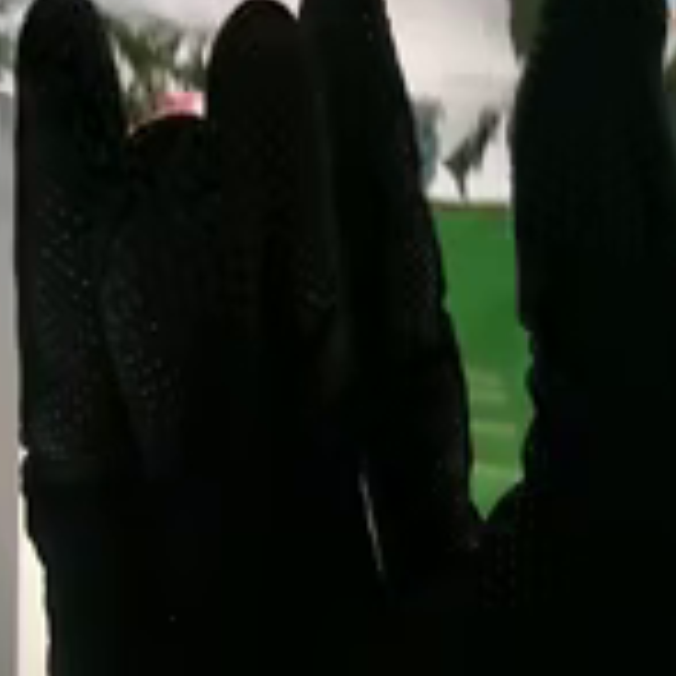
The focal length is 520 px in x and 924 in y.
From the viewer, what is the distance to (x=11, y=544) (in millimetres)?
2670

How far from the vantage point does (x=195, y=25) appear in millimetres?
173

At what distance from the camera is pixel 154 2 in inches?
6.34

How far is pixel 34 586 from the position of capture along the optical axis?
275.3 cm

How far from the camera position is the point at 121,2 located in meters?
0.162

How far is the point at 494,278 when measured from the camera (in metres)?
0.548

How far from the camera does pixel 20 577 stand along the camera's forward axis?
8.815 ft

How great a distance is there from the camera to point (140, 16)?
0.558ft

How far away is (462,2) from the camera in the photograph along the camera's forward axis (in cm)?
15.5

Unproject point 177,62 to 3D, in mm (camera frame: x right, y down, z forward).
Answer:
(-58, -56, 181)

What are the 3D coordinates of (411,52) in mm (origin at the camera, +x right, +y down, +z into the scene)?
(26, -59, 190)
